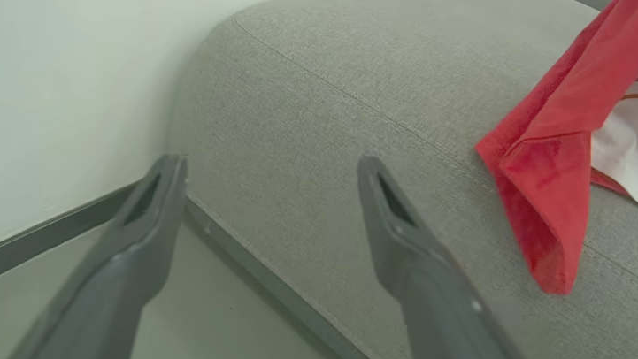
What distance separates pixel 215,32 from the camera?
Roughly 460 millimeters
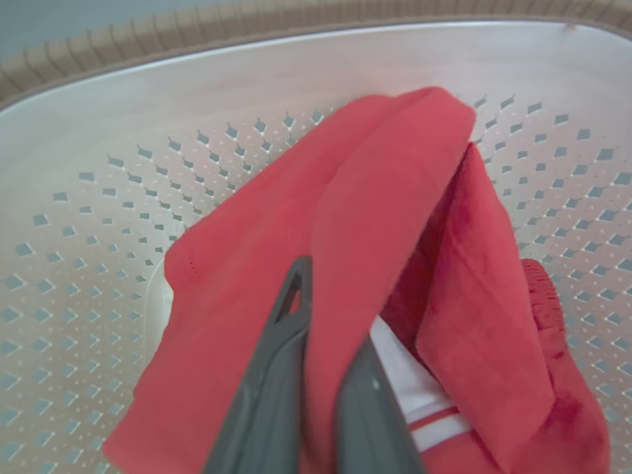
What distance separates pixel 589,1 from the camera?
Roughly 132 millimeters
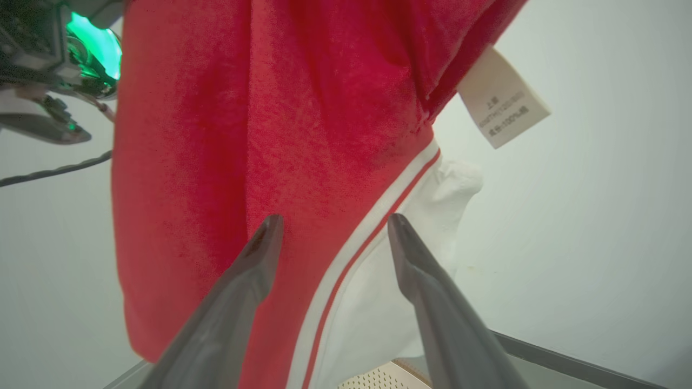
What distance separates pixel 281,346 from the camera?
Roughly 133 millimeters
